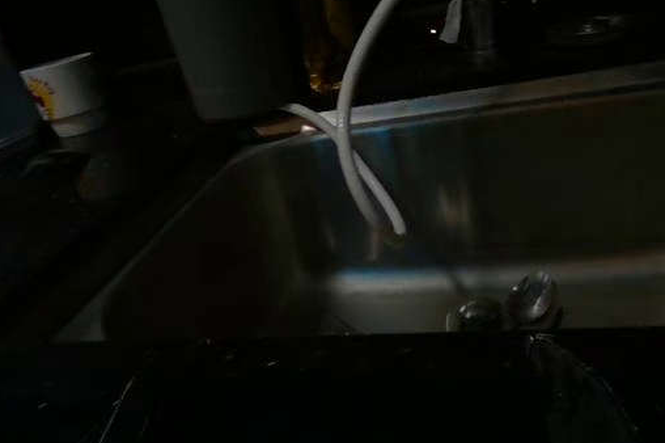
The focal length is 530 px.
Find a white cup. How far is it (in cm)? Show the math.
Location: (64, 87)
Edge pixels: (36, 106), (99, 88)
Apparent size = √((99 − 36)² + (106 − 88)²) = 66 px
Actual size ≈ 7.6 cm
Distance from the camera = focal length × actual size / apparent size = 530 × 7.6 / 66 = 61.0 cm
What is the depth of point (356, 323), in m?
0.582
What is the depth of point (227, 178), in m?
0.519
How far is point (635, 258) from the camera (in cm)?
52.9
